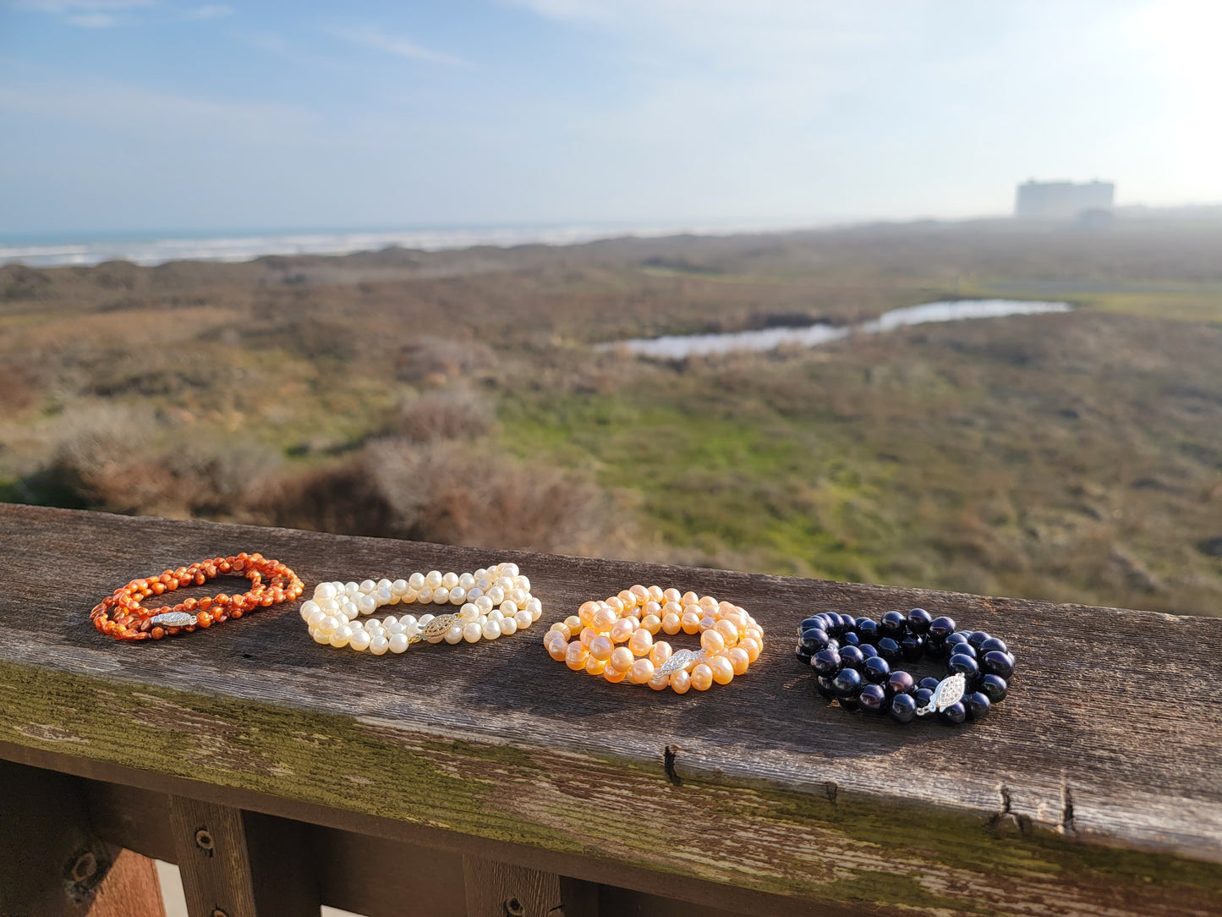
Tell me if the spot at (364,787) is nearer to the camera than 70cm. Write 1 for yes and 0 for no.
1
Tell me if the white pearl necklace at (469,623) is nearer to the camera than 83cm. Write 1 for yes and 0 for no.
1
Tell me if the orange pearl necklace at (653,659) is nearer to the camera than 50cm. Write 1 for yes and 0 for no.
1
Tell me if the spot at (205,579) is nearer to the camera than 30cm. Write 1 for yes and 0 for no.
0
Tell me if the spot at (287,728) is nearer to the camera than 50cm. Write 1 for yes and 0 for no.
1
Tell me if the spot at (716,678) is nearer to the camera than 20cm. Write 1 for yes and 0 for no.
0
